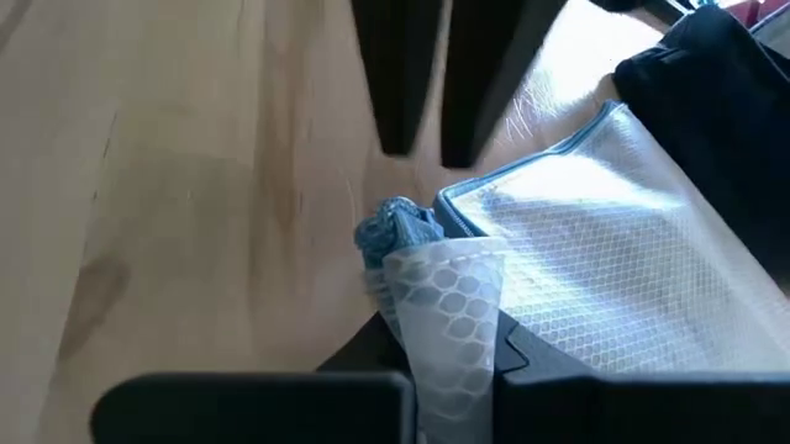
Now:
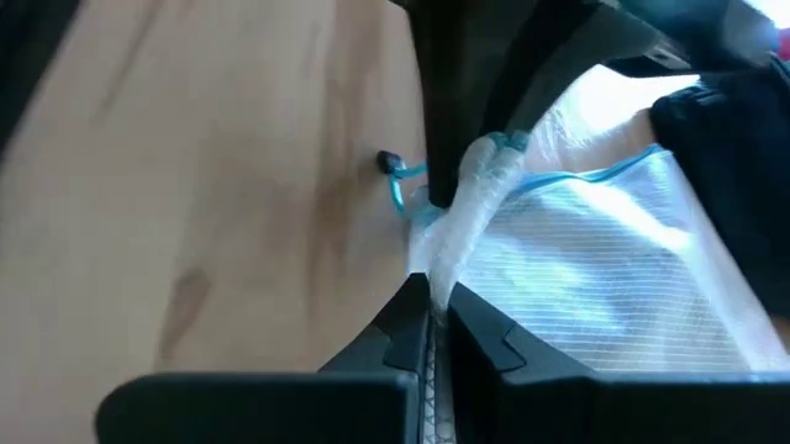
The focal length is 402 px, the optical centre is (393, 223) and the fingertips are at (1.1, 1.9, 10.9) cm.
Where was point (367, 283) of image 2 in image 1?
[322, 264]
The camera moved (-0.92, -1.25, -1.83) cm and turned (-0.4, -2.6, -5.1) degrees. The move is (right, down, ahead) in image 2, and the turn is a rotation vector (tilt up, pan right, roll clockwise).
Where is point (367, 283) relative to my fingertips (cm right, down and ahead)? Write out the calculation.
In image 1: (322, 264)
Lens distortion: small
Without the rotation = (322, 264) rotated by (0.4, 2.6, 5.1) degrees = (337, 255)
Parallax in x = 337 - 367 = -30 px
Pixels from centre = 337 - 393 = -56 px
Depth = (focal length * move right - pixels from centre * move ahead) / parallax = (402 * (-0.92) - (-56) * (-1.83)) / (-30) = (-369.84 - 102.48) / (-30) = -472.32 / (-30) = 15.7 cm
Right of the camera = (x - centre x) * depth / focal length = (367 - 393) * 15.7 / 402 = -1.0 cm
Down from the camera = (y - centre y) * depth / focal length = (283 - 223) * 15.7 / 402 = 2.3 cm
From the fingertips = (right, down, depth) - fingertips = (-1.0, 2.3, 15.7) - (1.1, 1.9, 10.9) = (-2.1, 0.4, 4.8) cm
If I closed now, would that point be between the fingertips? no
